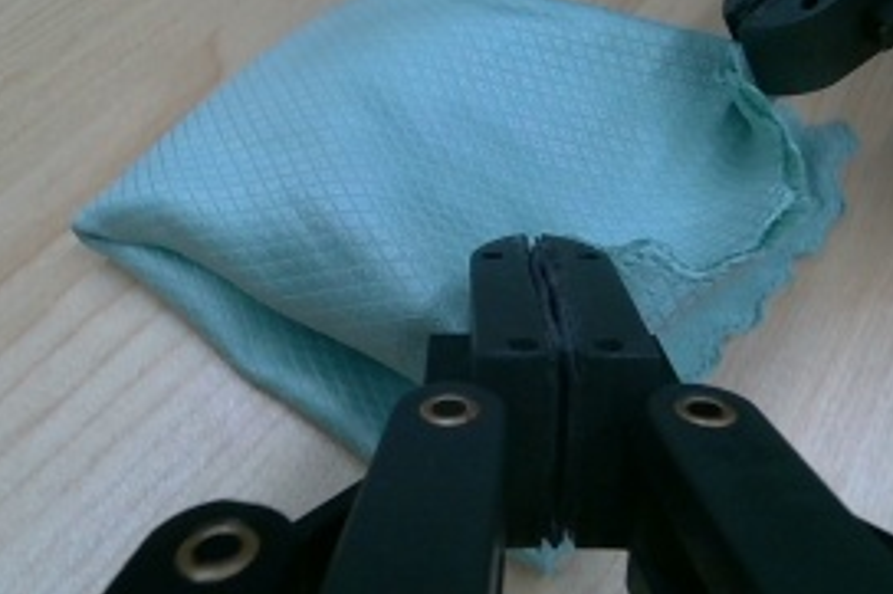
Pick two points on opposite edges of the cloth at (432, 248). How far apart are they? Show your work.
Physical size: about 9.7 cm
Opposite edges: (298, 411), (624, 16)
Size in the image = sqrt((624 - 298)^2 + (411 - 16)^2) = 512 px
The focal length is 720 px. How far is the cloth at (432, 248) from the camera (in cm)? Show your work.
Depth = focal length * physical size / size in the image = 720 * 9.7 / 512 = 13.6 cm
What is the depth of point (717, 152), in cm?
12.9
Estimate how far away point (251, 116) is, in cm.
12.5
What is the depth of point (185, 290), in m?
0.140
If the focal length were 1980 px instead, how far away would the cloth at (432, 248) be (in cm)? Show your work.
Depth = focal length * physical size / size in the image = 1980 * 9.7 / 512 = 37.5 cm
